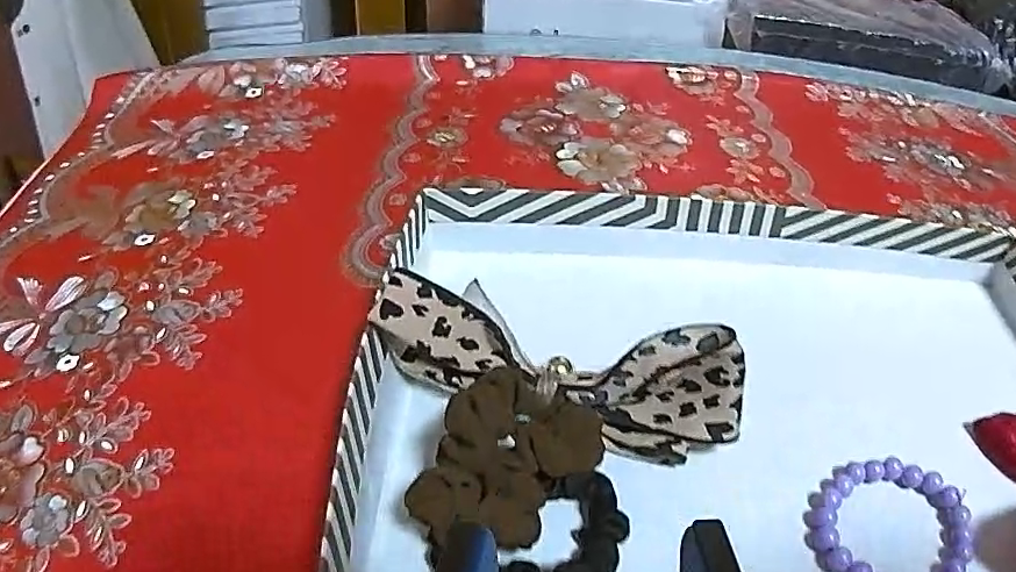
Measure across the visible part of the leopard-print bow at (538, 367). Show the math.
True size ≈ 13.3 cm
Edges: (386, 340), (742, 403)
Size in the image = √((742 - 386)² + (403 - 340)²) = 362 px
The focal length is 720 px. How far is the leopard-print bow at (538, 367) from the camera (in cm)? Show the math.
Depth = focal length · true size / size in the image = 720 · 13.3 / 362 = 26.5 cm
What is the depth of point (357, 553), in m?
0.214
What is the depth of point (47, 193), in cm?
39.2
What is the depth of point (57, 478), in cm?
23.4
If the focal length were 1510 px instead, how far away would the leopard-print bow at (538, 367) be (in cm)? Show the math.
Depth = focal length · true size / size in the image = 1510 · 13.3 / 362 = 55.5 cm
